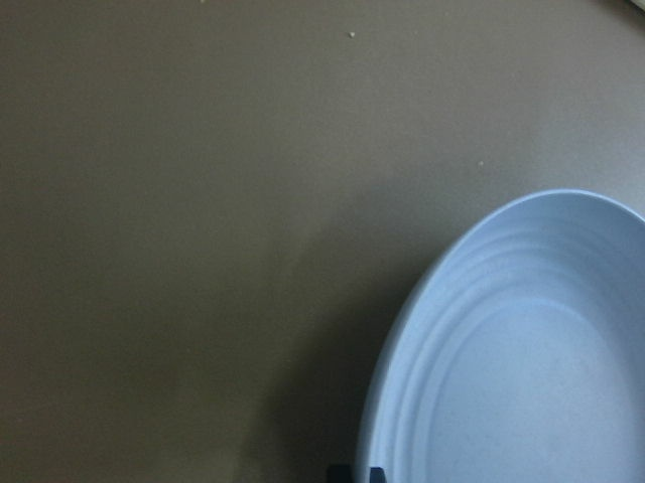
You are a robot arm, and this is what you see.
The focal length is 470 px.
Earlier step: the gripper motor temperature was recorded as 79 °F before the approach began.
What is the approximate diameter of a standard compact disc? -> A standard compact disc is approximately 12 centimetres in diameter.
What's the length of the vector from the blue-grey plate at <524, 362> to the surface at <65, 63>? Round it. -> about 22 centimeters
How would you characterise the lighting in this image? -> Dim and uneven, darker towards the left.
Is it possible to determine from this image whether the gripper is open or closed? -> No, its state is not clear.
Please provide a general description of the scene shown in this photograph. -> A pale blue, round dish with concentric ridges inside its rim lies at the lower right, partly cut off by the edge of the frame. It rests on a plain brownish-grey surface that is otherwise mostly bare, apart from a few tiny pale specks. A small dark object is partly visible at the bottom edge.
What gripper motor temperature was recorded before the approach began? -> 79 °F
